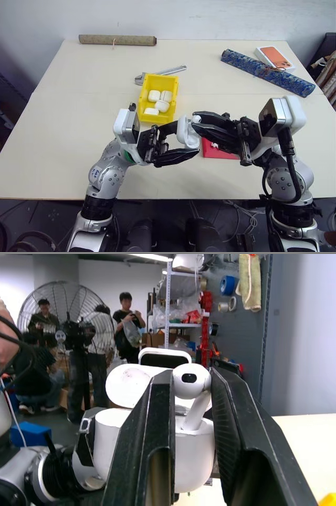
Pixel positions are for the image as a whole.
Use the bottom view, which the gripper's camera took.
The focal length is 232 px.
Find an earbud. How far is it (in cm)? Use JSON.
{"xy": [191, 381], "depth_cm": 9.5}
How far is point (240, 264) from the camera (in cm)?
110.2
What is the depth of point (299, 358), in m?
1.049
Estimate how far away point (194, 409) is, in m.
0.100
